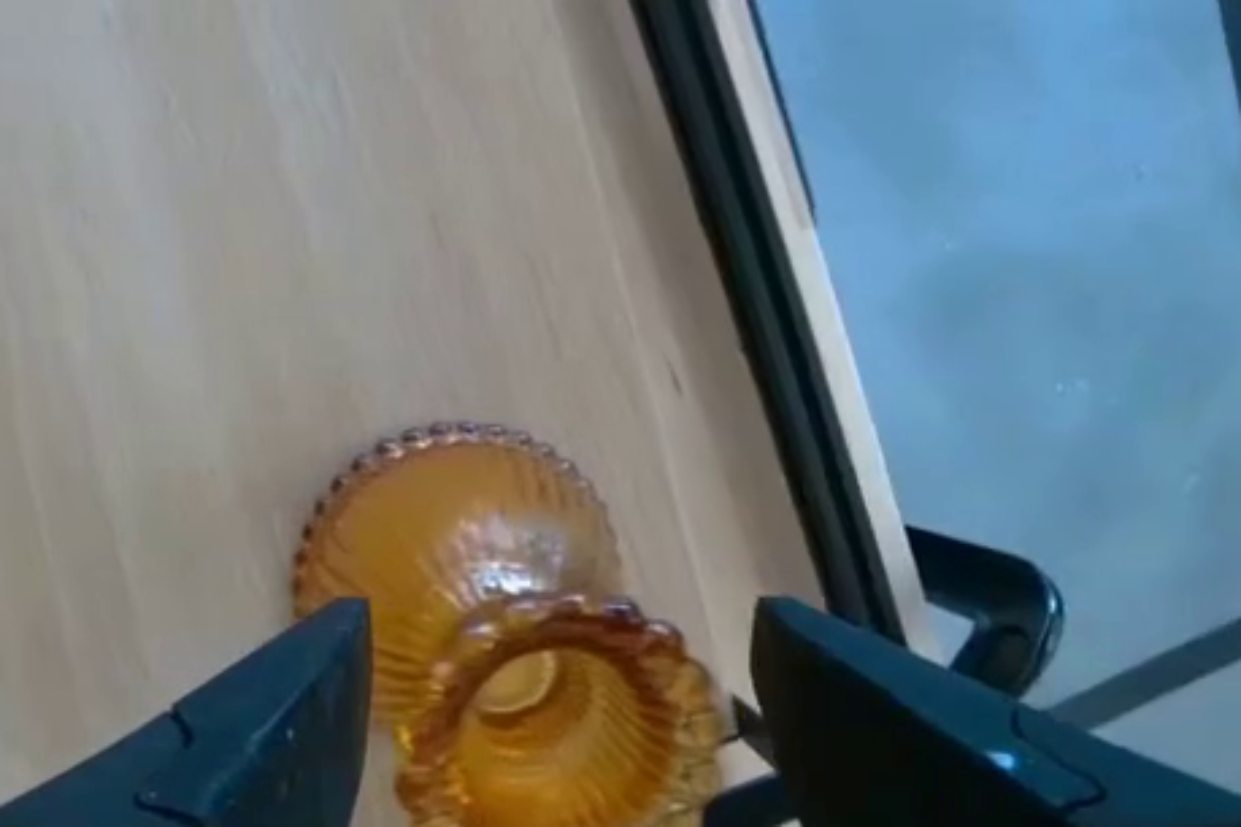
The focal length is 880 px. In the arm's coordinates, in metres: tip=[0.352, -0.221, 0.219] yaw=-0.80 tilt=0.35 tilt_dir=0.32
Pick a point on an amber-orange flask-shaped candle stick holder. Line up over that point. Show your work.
Amber-orange flask-shaped candle stick holder: at (458, 509)
Where the gripper would land: (515, 575)
Gap right in the picture ≈ -0.009 m
Gap up in the picture ≈ 0.011 m
Picture right, in the arm's axes = (cos(yaw), sin(yaw)) = (cos(-0.80), sin(-0.80)) = (0.697, -0.717)
Picture up, in the arm's axes = (-sin(yaw), cos(yaw)) = (0.717, 0.697)
Move = gap right × picture right + gap up × picture up = -0.009 × (0.697, -0.717) + 0.011 × (0.717, 0.697) = (0.002, 0.014) m
Goal = tip + move = (0.352, -0.221) + (0.002, 0.014) = (0.354, -0.207) m
Distance to move = √(0.002² + 0.014²) = 0.014 m
Already lined up (within 0.02 m)? 0.014 < 0.02, so yes
